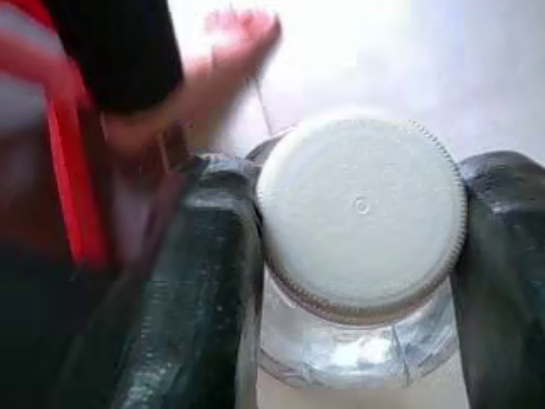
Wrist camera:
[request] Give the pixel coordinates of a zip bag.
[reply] I can't answer that: there isn't a zip bag in the photo.
[request] Where in the image do you see the white-capped bottle, and how far from the camera (in centimetres)?
[reply] x=362, y=217, 9 cm
